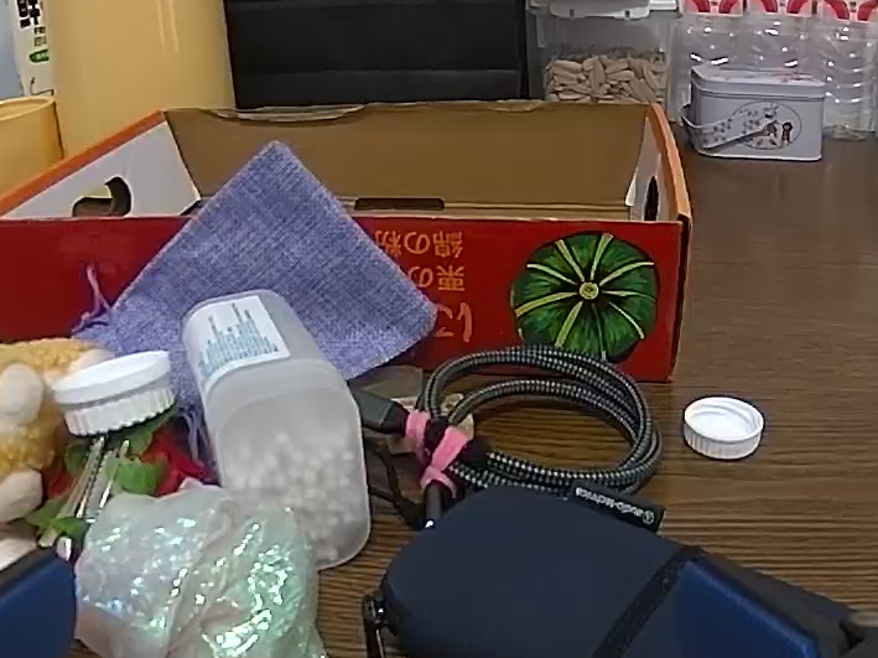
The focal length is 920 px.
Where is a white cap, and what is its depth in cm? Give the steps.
Pixel: (112, 395)
Opposite edges: (59, 406), (170, 381)
Apparent span = sqrt((170 - 59)^2 + (406 - 381)^2) = 114 px
Real span ≈ 3.7 cm
Depth = focal length * real span / apparent span = 920 * 3.7 / 114 = 29.9 cm
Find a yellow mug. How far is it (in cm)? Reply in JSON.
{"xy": [1, 143], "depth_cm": 64.4}
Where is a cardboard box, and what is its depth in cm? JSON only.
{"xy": [510, 182], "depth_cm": 57.3}
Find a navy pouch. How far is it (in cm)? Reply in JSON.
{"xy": [613, 636], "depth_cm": 20.6}
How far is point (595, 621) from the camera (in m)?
0.21
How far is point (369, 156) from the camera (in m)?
0.59
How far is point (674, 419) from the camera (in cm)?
34.3
